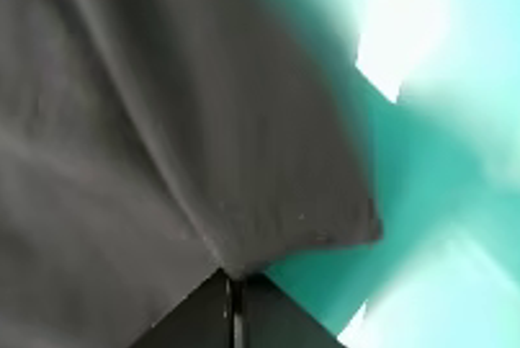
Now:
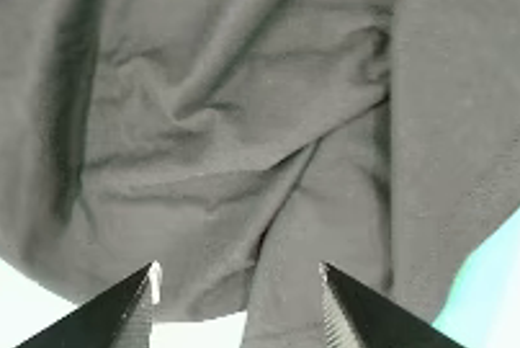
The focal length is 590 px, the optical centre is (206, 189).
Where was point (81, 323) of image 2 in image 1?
on the gripper
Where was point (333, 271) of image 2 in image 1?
on the gripper
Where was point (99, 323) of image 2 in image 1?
on the gripper
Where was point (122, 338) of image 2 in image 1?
on the gripper
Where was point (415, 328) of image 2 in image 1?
on the gripper
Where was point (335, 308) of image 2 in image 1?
on the gripper
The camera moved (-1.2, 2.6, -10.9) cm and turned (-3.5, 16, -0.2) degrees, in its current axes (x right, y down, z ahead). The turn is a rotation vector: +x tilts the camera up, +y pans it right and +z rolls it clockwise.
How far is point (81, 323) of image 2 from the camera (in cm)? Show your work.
Match in image 1: it moves with the camera, so can't triangulate
Estimated depth ≈ 12.5 cm
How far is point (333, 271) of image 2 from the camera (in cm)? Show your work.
Match in image 1: it moves with the camera, so can't triangulate
Estimated depth ≈ 15.9 cm
